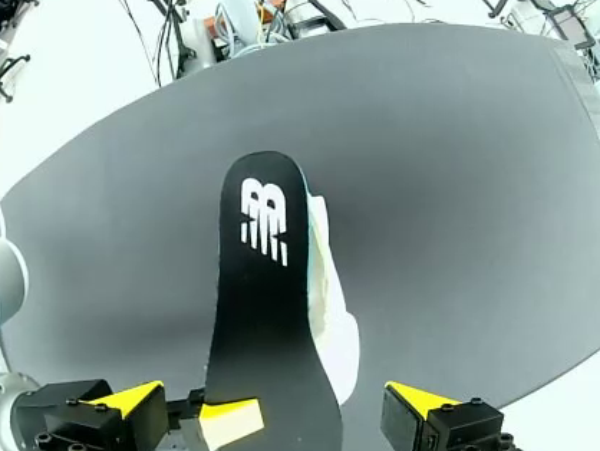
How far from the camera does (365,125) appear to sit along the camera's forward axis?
425 mm

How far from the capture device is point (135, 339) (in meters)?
0.416

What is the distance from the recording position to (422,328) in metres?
0.386

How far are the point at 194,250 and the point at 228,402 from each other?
0.958 feet

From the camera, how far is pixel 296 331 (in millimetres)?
178

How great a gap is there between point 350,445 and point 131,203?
525 mm

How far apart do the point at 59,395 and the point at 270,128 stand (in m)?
0.414

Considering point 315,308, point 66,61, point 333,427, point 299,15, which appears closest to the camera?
point 333,427

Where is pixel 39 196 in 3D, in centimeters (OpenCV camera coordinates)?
(-54.4, -9.0, 46.7)

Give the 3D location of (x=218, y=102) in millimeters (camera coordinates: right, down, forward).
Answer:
(-124, -200, 447)

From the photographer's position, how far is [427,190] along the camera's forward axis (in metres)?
0.408

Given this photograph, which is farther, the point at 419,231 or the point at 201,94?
the point at 201,94

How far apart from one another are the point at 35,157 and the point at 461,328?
2201 millimetres

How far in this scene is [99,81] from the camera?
131.8 cm

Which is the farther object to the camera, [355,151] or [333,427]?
[355,151]

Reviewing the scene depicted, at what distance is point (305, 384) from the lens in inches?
6.75

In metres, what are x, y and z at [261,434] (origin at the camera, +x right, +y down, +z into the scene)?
(-0.023, 0.135, 0.162)

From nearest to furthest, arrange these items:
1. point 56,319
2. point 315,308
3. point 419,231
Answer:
point 315,308
point 419,231
point 56,319

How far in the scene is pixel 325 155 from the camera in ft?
1.391

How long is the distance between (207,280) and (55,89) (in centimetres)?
205.0

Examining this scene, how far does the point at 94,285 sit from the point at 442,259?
1.852ft

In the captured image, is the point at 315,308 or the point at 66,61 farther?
the point at 66,61

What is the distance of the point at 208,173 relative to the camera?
0.435 m
